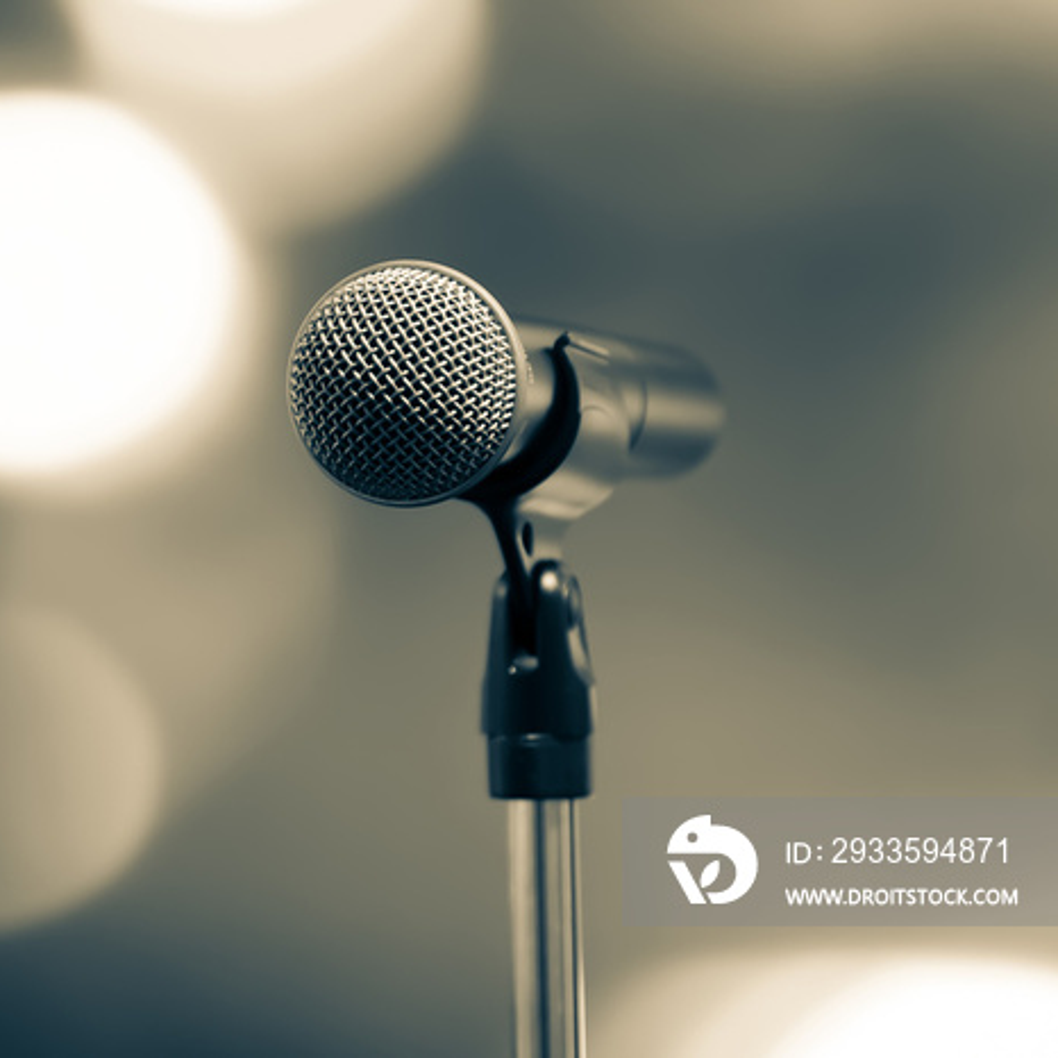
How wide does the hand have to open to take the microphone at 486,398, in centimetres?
4.1 centimetres
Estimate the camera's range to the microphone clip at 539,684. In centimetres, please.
47.6 centimetres
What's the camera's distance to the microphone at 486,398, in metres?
0.454 metres
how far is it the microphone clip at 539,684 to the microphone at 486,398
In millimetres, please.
66 millimetres
